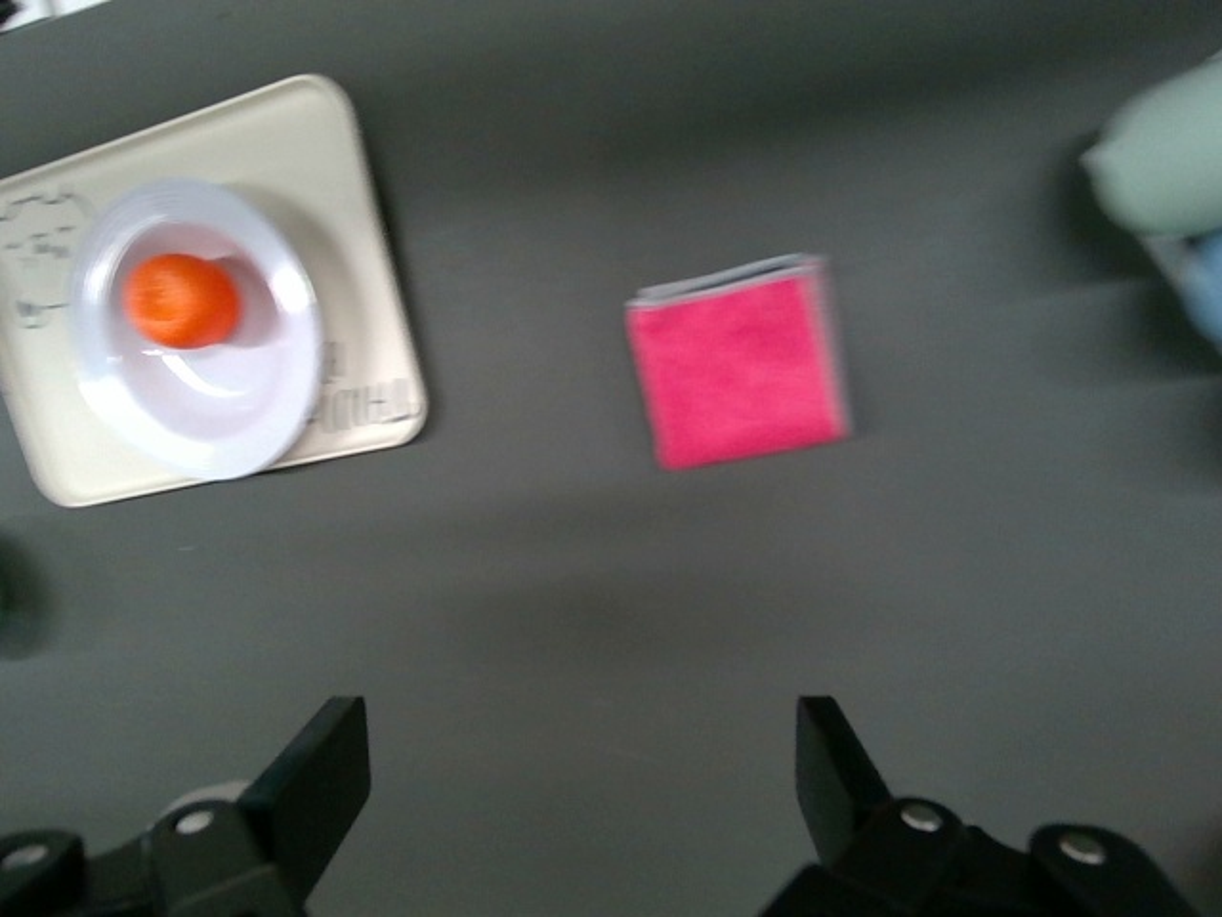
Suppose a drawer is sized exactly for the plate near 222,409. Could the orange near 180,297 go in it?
yes
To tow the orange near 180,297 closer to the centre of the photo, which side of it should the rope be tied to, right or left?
right
